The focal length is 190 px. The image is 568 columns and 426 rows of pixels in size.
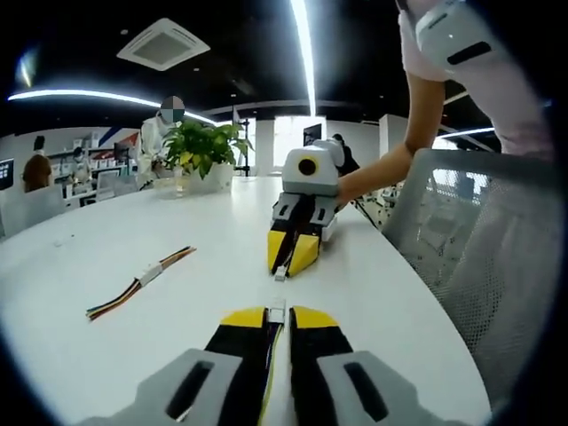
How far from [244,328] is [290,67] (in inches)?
150.07

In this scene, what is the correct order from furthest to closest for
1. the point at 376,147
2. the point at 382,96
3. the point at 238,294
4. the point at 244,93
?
the point at 376,147 → the point at 244,93 → the point at 382,96 → the point at 238,294

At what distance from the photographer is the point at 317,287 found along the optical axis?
0.523 feet

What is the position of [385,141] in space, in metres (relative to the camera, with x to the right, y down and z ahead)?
(2.714, -2.060, 4.119)

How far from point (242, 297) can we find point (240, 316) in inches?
2.06

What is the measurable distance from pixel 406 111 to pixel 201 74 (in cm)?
484.6

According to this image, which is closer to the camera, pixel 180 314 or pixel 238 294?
pixel 180 314

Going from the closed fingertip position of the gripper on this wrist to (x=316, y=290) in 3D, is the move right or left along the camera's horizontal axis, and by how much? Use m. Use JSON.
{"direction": "right", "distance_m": 0.032}

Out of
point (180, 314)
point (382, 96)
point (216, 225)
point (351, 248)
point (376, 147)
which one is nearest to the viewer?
point (180, 314)

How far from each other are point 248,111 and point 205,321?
5857 mm

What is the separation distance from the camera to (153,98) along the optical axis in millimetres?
2946

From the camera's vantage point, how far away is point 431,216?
0.639 ft

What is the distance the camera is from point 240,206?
479 mm

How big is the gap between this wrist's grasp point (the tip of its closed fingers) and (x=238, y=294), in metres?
0.043

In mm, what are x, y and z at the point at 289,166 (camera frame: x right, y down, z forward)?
(9, -69, 239)

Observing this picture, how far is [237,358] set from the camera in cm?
5.4

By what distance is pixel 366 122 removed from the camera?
15.205ft

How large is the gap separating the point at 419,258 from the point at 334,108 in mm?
5311

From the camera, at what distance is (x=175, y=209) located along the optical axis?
0.446 m

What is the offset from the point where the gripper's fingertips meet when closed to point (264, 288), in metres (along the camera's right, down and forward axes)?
(-0.014, 0.010, 0.032)

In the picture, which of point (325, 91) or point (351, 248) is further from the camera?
point (325, 91)

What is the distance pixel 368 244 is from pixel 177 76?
4.175 m

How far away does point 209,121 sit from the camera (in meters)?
4.985

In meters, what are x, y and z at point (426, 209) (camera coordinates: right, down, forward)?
(0.204, -0.013, 0.209)

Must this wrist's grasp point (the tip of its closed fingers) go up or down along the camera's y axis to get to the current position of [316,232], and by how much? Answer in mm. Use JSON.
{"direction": "up", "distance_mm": 36}

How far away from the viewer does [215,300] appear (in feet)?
0.444

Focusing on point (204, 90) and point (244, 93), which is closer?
point (204, 90)
